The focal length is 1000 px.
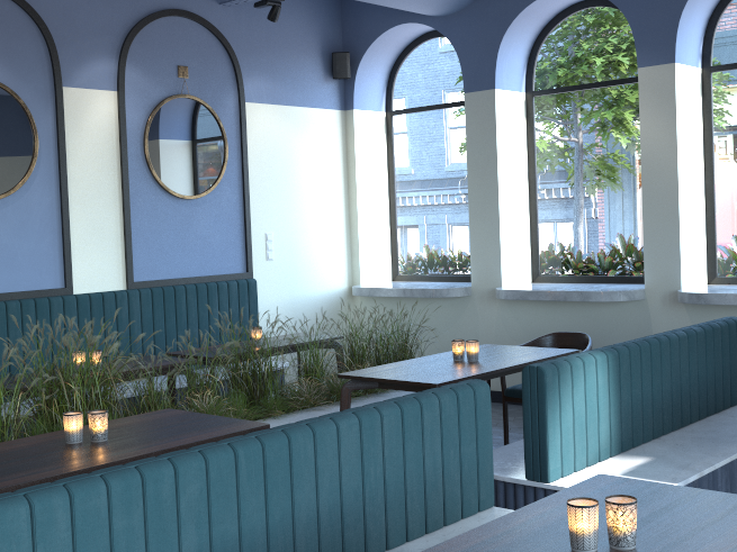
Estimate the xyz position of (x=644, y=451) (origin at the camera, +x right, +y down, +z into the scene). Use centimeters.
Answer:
(131, 83, 477)

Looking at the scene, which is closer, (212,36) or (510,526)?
(510,526)

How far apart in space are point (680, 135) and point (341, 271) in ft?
11.4

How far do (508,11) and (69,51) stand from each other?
11.7ft

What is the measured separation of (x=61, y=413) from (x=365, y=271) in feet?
16.1

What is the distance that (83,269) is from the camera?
7.41 metres

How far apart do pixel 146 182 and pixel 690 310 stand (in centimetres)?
427

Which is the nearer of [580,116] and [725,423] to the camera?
[725,423]

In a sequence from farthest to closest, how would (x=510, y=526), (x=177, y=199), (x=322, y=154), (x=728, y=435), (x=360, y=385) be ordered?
(x=322, y=154), (x=177, y=199), (x=360, y=385), (x=728, y=435), (x=510, y=526)

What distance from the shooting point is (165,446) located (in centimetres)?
385

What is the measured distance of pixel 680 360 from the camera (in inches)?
206

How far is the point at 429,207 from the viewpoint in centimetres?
960

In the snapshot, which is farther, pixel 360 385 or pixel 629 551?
pixel 360 385

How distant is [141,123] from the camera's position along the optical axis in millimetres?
7794

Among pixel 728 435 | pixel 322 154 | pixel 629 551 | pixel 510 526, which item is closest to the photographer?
pixel 629 551

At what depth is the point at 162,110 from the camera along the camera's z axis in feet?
26.0

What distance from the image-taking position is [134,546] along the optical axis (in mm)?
2662

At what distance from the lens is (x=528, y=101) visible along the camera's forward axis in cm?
878

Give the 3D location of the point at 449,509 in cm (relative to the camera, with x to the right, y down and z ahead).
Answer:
(30, 87, 371)

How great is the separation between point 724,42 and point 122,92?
15.2 ft

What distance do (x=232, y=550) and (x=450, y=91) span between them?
276 inches

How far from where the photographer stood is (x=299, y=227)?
912 cm

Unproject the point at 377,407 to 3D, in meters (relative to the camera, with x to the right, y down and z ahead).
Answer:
(0.03, 0.45, 3.45)
